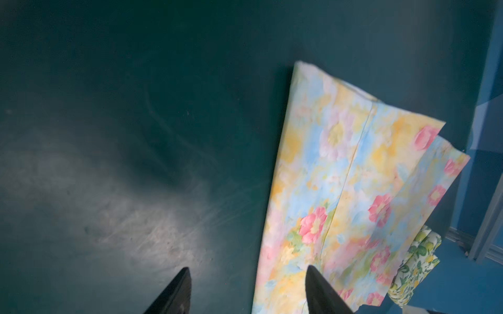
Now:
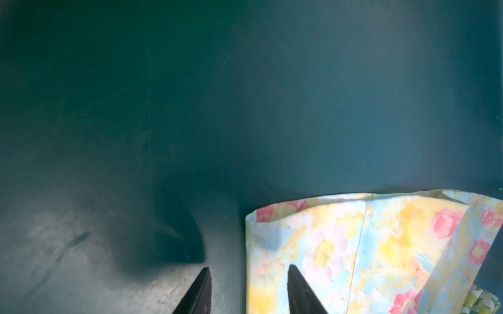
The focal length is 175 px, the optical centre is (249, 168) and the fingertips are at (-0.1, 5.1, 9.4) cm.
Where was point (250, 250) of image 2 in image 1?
[294, 89]
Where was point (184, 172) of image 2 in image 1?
out of view
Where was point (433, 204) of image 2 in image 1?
[419, 120]
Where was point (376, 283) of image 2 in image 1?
[363, 184]
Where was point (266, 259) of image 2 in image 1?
[304, 102]
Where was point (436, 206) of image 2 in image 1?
[421, 123]
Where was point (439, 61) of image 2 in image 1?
out of view
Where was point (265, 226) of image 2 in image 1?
[310, 67]
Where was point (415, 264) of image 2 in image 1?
[395, 173]
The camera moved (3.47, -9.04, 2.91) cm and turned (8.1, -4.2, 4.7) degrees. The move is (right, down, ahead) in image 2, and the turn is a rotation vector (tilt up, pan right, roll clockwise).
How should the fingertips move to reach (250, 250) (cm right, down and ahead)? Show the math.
Same point in image 1: (294, 89)
Lens distortion: small, but non-square pixels can throw off triangulation
Depth by eye ≈ 10.9 cm
Right of the camera ≈ 0.1 cm
Down from the camera ≈ 4.7 cm
From the fingertips = (right, down, depth) − fingertips = (0.1, 4.7, 10.9) − (-0.1, 5.1, 9.4) = (0.2, -0.4, 1.5) cm
Between the fingers? maybe
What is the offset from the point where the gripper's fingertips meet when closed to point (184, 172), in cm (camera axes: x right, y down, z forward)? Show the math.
Same point in image 1: out of view, so can't triangulate
Depth by eye ≈ 9.1 cm
Right of the camera = (x − centre x) × depth ÷ focal length = (184 − 249) × 9.1 ÷ 175 = -3.4 cm
Down from the camera = (y − centre y) × depth ÷ focal length = (172 − 168) × 9.1 ÷ 175 = 0.2 cm
From the fingertips = (right, down, depth) − fingertips = (-3.4, 0.2, 9.1) − (-0.1, 5.1, 9.4) = (-3.3, -4.9, -0.3) cm
Between the fingers? no
